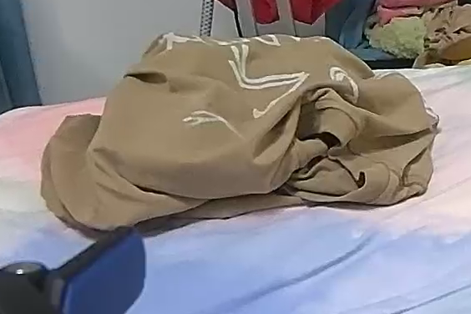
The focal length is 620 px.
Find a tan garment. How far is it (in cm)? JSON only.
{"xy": [260, 121], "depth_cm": 46.0}
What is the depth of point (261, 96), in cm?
49.6
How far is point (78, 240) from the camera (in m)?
0.46
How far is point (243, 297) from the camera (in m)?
0.35
